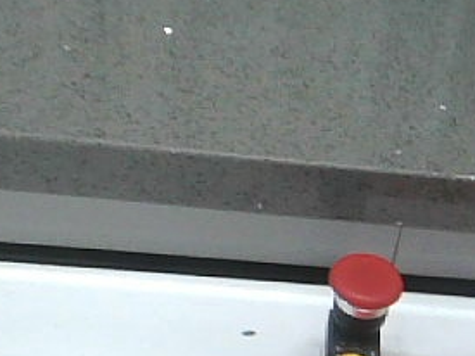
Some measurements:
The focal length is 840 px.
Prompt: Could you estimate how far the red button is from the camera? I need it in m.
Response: 0.440

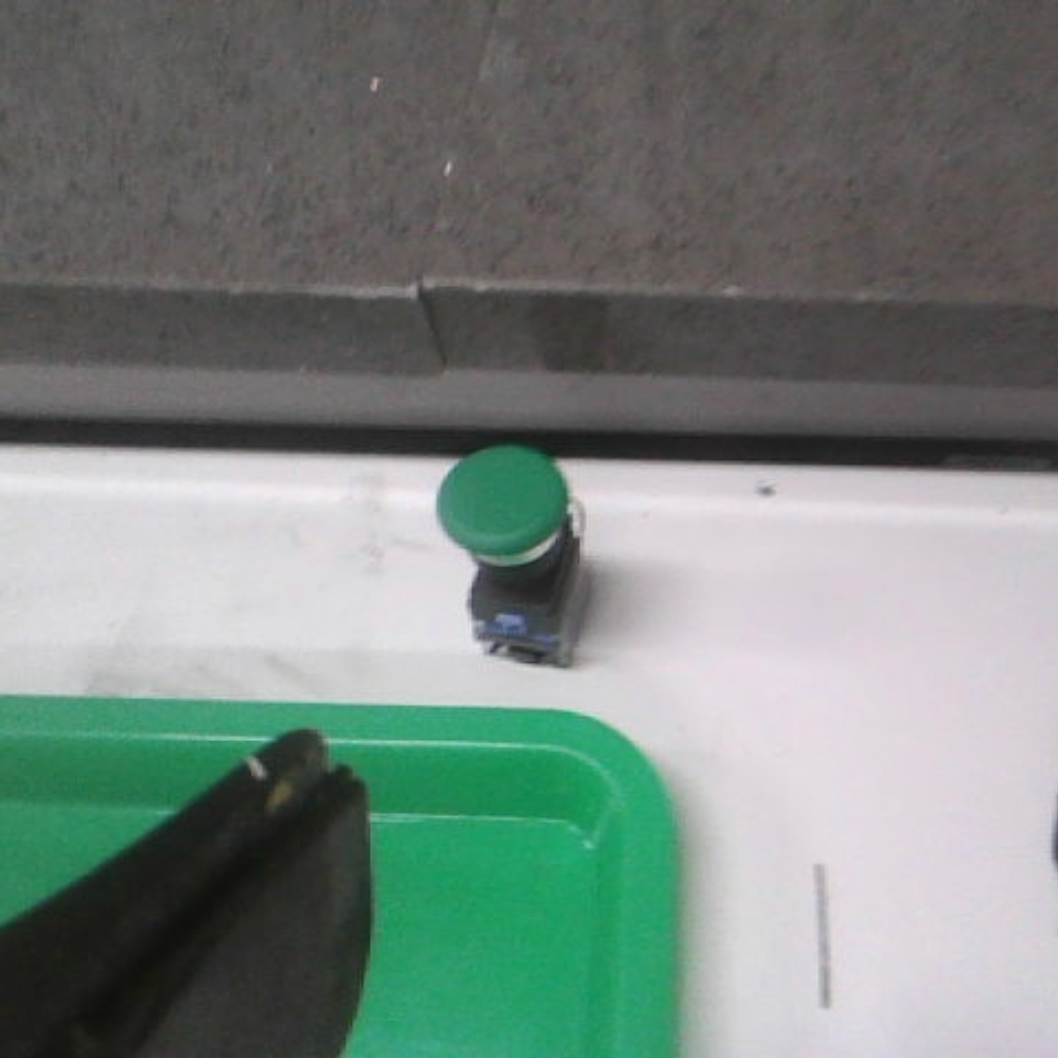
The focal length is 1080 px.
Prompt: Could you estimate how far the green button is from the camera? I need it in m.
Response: 0.310

